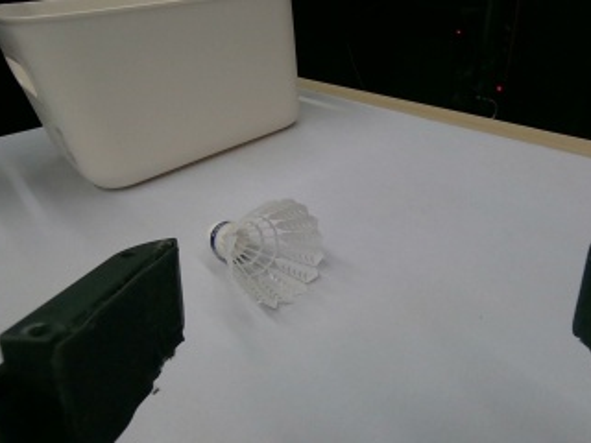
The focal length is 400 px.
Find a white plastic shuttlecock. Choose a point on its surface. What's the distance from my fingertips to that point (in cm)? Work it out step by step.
Where the fingertips would meet: at (369, 244), depth ~ 11.2 cm
White plastic shuttlecock: at (268, 244), depth ~ 26.9 cm
Ahead = object depth - fingertip depth = 26.9 - 11.2 = 15.7 cm
Right of the fingertips ~ -5.5 cm
Down from the fingertips ~ 0.9 cm
Straight-line distance = sqrt(ahead**2 + right**2 + down**2) = sqrt(15.7**2 + (-5.5)**2 + 0.9**2) = 16.7 cm
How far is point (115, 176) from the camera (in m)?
0.36
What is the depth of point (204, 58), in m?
0.37
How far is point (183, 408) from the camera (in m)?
0.19
